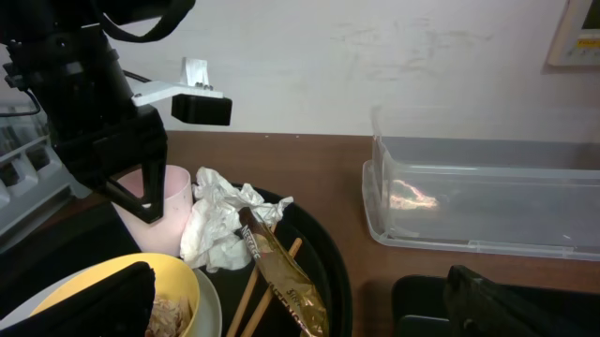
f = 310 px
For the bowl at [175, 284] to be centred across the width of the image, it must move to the right.
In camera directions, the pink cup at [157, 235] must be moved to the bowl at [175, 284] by 34 millimeters to the right, 32 millimeters down and 39 millimeters back.
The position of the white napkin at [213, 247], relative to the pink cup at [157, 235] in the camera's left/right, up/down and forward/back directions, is 51 millimeters to the right, 16 millimeters down and 16 millimeters forward.
